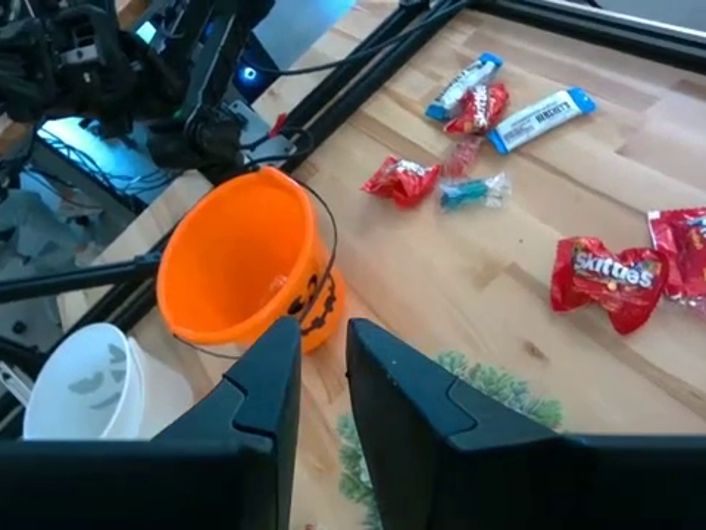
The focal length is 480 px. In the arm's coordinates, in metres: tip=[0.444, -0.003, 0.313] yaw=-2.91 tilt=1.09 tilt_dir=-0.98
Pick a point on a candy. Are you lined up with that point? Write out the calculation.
Candy: pixel (619, 280)
Going straight down, the gripper lands at: (559, 515)
Gap right in the picture: about 0.088 m
Gap up in the picture: about 0.143 m
Picture right, in the arm's axes = (cos(yaw), sin(yaw)) = (cos(-2.91), sin(-2.91)) = (-0.973, -0.230)
Picture up, in the arm's axes = (-sin(yaw), cos(yaw)) = (0.230, -0.973)
Move = gap right * picture right + gap up * picture up = 0.088 * (-0.973, -0.230) + 0.143 * (0.230, -0.973) = (-0.053, -0.159) m
Target = tip + move = (0.444, -0.003) + (-0.053, -0.159) = (0.391, -0.162) m
Length of the move = sqrt((-0.053)^2 + (-0.159)^2) = 0.168 m
Lined up (within 0.02 m)? 0.168 >= 0.02, so no
